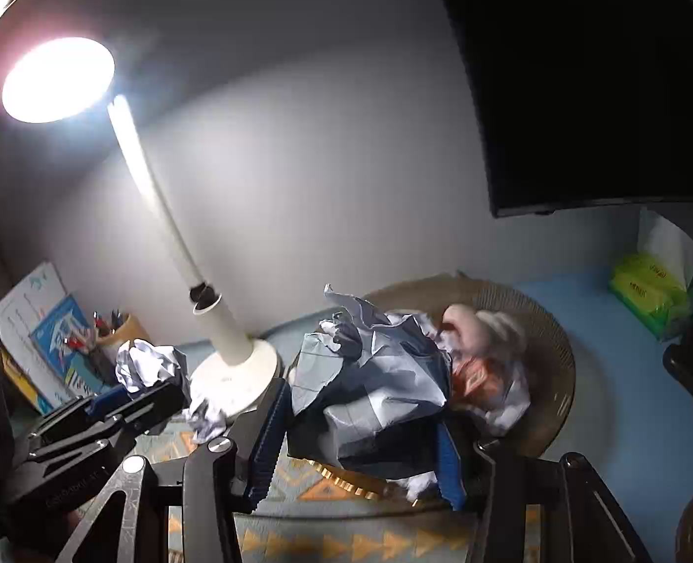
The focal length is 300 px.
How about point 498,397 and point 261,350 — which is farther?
point 261,350

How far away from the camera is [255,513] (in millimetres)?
224

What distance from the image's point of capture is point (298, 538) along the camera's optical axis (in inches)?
7.64

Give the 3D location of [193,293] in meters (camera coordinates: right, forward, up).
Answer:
(-0.204, 0.370, -0.013)

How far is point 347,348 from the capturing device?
113 millimetres

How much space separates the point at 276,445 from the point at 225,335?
34.0 centimetres

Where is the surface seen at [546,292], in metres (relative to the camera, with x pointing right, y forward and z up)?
(0.298, 0.385, -0.010)

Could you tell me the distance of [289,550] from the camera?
18.4 centimetres

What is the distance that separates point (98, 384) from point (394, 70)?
0.80 meters

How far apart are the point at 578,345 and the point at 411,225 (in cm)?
26.7

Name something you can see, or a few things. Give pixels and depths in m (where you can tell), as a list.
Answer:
- basket [556, 352]: 0.220 m
- larger crumpled paper ball [376, 382]: 0.106 m
- green tissue pack [652, 292]

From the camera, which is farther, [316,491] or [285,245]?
[285,245]

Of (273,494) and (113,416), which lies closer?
(113,416)

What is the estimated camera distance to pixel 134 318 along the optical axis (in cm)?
46.0

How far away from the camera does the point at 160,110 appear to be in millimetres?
318

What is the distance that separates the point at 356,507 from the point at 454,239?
0.34 metres

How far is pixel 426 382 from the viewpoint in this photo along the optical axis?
9.9cm

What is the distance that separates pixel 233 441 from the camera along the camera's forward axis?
75 mm
